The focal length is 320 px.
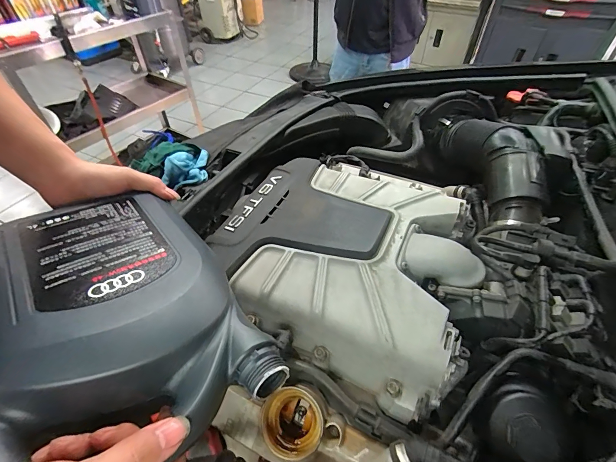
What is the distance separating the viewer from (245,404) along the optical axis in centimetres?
38.3

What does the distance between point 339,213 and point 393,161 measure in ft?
0.850

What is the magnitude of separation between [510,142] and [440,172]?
0.179 m

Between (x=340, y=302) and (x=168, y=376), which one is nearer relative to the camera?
(x=168, y=376)

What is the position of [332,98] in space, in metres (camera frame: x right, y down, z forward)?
(0.061, -0.332, 0.811)

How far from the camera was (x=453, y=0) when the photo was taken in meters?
2.044

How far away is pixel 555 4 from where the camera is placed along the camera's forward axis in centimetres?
189.3

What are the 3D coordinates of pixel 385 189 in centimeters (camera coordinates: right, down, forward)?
(13.0, -7.0, 54.6)

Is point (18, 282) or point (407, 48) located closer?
point (18, 282)

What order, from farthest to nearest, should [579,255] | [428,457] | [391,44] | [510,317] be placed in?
1. [391,44]
2. [579,255]
3. [510,317]
4. [428,457]

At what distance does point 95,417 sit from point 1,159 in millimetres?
302

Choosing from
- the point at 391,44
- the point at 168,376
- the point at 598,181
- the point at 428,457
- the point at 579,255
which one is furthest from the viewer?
the point at 391,44

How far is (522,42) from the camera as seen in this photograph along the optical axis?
2.222 metres

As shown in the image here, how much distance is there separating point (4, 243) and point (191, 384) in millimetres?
237

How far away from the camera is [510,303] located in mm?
379

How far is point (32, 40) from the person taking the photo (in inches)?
53.55

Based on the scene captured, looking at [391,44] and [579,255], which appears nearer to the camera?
[579,255]

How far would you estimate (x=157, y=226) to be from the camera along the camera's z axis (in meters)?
0.352

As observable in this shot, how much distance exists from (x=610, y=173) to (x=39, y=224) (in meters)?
0.785

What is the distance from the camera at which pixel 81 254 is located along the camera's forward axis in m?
0.303

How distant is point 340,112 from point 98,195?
54.2 centimetres

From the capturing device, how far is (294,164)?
0.603 meters

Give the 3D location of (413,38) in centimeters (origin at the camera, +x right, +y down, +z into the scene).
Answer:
(43.3, -78.9, 132.3)
